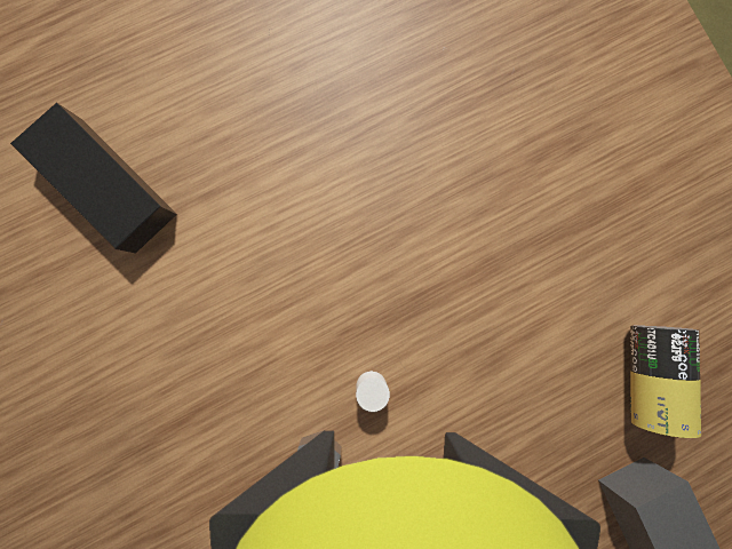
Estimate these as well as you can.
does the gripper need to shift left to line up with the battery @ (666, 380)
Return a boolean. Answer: false
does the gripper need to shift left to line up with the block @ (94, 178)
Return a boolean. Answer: true
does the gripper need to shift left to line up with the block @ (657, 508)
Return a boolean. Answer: false
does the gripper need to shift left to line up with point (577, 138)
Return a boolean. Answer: false
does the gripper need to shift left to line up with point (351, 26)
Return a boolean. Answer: true
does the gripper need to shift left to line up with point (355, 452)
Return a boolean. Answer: true
